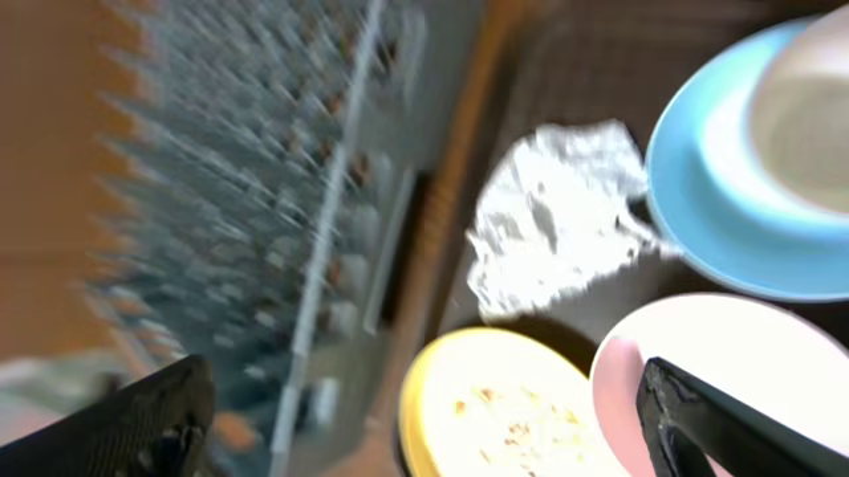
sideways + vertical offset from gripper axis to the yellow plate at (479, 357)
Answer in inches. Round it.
2 in to the right, then 6 in down

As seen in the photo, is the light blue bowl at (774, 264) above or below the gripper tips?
above

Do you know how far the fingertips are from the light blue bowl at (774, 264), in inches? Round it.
8 in

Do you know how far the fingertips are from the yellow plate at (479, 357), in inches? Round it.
10 in

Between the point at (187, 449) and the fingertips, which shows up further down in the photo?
the point at (187, 449)

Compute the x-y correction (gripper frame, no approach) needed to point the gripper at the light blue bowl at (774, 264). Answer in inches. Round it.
7 in to the right, then 1 in down

